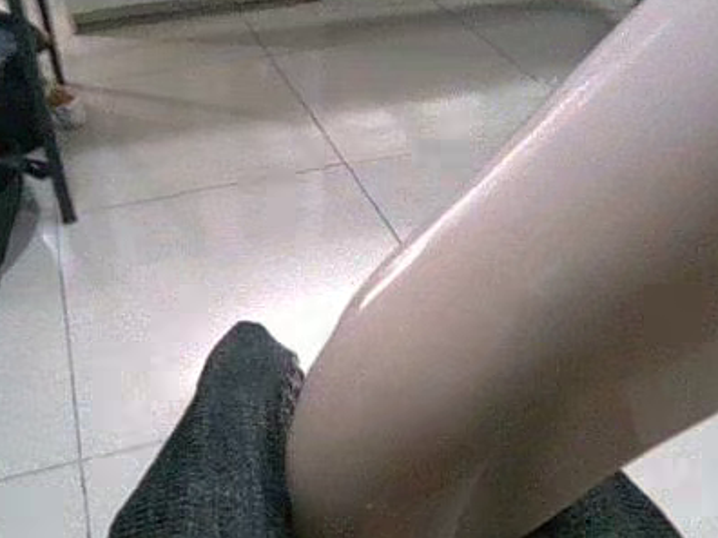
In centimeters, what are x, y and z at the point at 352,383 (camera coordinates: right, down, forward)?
(-0.1, 1.0, 6.1)

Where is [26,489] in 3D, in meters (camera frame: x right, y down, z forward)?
(-0.396, 0.263, 0.829)

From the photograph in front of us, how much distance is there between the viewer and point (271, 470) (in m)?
0.062

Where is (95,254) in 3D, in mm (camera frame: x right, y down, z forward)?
(-429, -23, 1163)

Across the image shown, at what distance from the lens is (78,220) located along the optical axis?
1231 millimetres

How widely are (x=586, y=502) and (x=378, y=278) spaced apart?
0.026m

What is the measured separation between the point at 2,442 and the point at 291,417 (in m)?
0.945

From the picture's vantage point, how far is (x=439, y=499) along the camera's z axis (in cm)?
6.0

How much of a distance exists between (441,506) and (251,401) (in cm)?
1.9

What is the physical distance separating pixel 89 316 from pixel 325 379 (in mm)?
1066

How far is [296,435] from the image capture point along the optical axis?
0.212ft

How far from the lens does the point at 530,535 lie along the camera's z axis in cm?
6.2

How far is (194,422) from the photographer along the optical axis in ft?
0.211

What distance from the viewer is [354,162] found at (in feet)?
4.475

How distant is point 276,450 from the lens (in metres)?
0.065

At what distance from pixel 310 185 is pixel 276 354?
1.244 meters

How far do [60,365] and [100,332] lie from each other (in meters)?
0.075

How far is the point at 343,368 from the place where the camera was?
62 millimetres
